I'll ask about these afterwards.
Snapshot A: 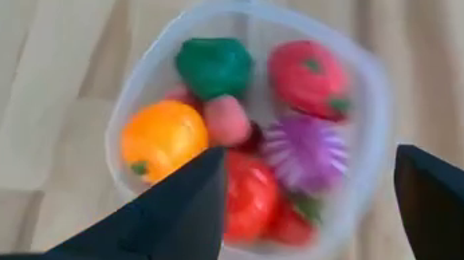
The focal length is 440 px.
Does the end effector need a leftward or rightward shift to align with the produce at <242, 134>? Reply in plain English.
Left, I think.

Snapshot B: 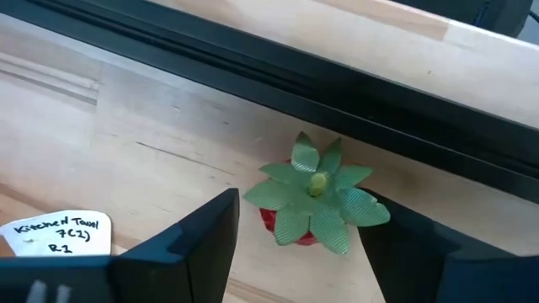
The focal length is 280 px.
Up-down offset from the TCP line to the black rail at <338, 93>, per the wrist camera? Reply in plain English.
A correction of 4.1 cm up.

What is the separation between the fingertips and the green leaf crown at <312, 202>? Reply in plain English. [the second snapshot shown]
I estimate 2.5 cm.

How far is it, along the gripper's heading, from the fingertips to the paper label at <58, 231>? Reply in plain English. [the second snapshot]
2.1 cm more.

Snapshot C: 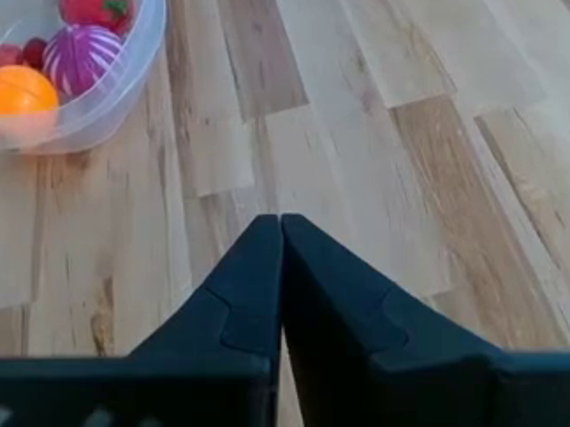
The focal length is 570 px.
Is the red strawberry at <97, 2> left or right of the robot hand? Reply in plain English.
The red strawberry at <97, 2>? left.

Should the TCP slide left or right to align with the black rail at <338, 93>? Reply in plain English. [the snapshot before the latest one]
It's right for the black rail at <338, 93>.

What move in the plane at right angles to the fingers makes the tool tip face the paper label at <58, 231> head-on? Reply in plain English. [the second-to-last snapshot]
Adjust 12.3 cm left and 3.2 cm down.

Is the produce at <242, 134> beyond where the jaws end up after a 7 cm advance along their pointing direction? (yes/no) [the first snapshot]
yes

